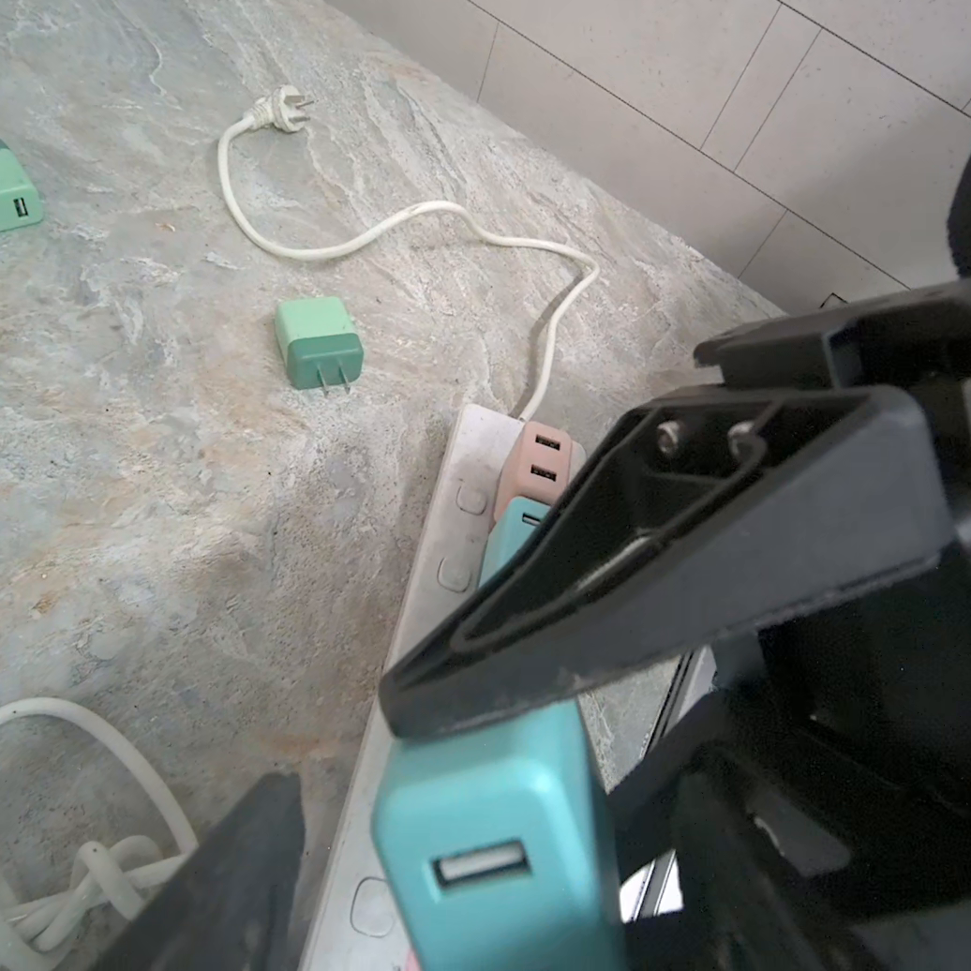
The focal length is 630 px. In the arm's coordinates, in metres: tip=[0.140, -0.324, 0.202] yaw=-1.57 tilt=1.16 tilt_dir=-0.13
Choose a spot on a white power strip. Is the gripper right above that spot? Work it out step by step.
White power strip: pixel (355, 933)
Where the gripper would land: (484, 809)
Gap right in the picture: about 0.002 m
Gap up in the picture: about -0.005 m
Picture right, in the arm's axes = (cos(yaw), sin(yaw)) = (cos(-1.57), sin(-1.57)) = (0.001, -1.000)
Picture up, in the arm's axes = (-sin(yaw), cos(yaw)) = (1.000, 0.001)
Move = gap right * picture right + gap up * picture up = 0.002 * (0.001, -1.000) + (-0.005) * (1.000, 0.001) = (-0.005, -0.002) m
New position = tip + move = (0.140, -0.324) + (-0.005, -0.002) = (0.135, -0.326) m
Length of the move = sqrt((-0.005)^2 + (-0.002)^2) = 0.005 m
Lined up (within 0.02 m)? 0.005 < 0.02, so yes
